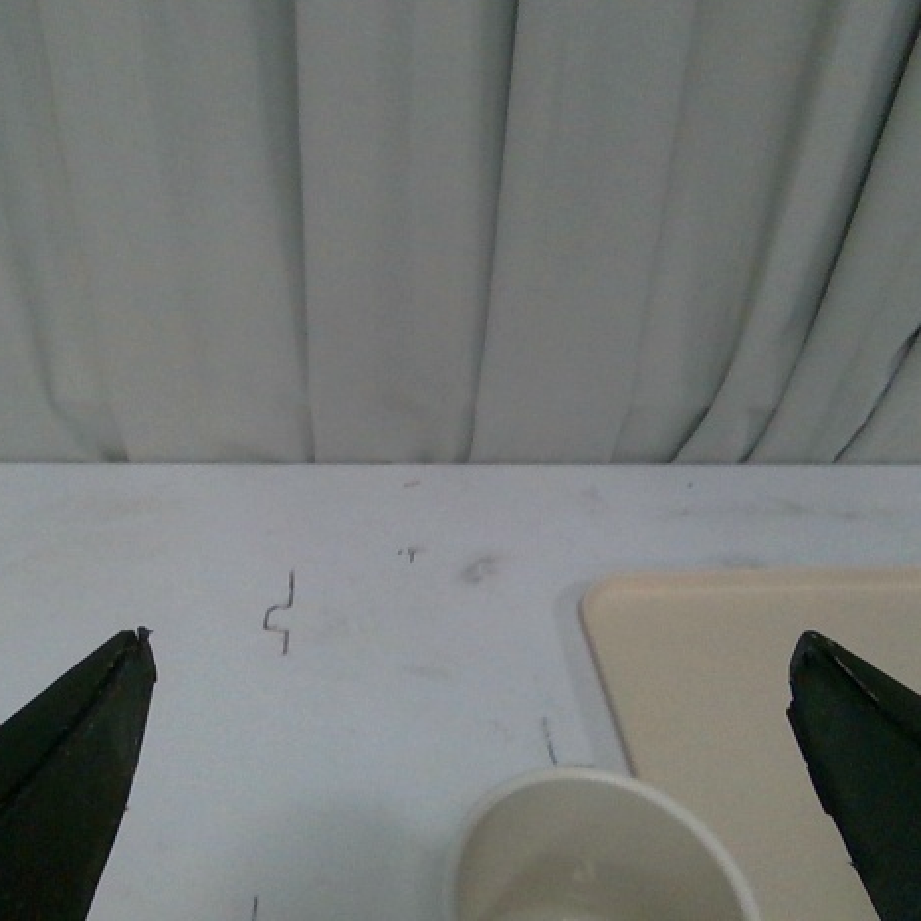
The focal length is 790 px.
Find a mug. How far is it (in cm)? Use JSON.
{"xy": [595, 854], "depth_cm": 29.4}
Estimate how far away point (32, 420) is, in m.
0.585
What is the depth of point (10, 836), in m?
0.070
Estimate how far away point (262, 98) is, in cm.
45.2
